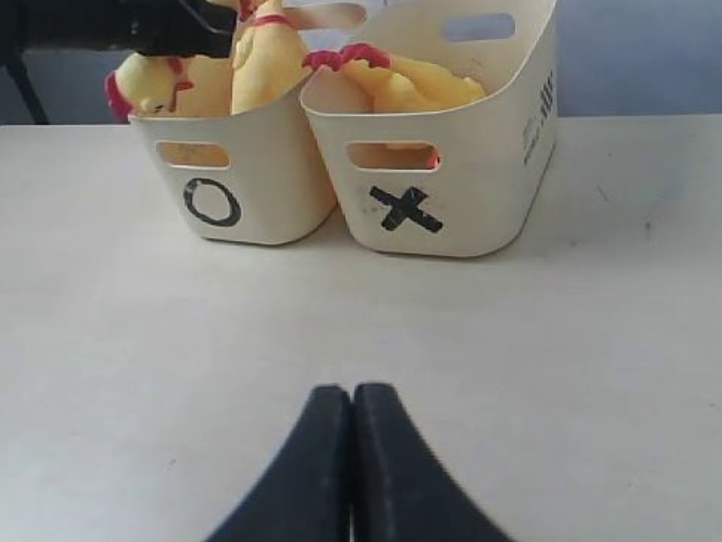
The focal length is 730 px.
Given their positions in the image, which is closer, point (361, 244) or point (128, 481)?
point (128, 481)

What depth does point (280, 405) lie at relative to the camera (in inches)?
20.77

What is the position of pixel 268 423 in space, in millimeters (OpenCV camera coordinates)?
(-65, 106, 517)

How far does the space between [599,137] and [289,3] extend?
480 millimetres

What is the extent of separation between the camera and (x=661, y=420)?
17.57 inches

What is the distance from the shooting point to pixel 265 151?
606 mm

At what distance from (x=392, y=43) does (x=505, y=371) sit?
0.361 meters

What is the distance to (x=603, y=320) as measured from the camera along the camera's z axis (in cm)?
52.0

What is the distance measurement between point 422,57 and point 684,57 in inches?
11.75

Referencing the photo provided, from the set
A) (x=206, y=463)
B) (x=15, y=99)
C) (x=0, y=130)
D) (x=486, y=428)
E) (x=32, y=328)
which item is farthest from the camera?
(x=15, y=99)

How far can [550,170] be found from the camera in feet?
2.248

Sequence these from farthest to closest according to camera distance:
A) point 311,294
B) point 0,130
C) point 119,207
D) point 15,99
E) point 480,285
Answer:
point 15,99 > point 0,130 > point 119,207 > point 311,294 > point 480,285

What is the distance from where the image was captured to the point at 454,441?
469mm

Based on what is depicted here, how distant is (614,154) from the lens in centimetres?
68.0

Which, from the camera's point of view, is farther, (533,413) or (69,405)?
(69,405)

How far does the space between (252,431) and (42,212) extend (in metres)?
0.499

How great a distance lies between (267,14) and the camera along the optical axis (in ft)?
2.209

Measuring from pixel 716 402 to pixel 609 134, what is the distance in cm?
33.5

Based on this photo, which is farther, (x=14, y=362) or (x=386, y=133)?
(x=14, y=362)

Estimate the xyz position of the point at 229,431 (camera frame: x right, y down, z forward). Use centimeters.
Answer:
(-9.2, 11.2, 52.0)

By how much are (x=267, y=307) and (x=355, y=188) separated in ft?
0.414

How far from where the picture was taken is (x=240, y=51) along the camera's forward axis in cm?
66.8

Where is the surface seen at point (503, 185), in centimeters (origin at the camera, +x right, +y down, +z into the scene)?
(11.0, -6.6, 56.7)
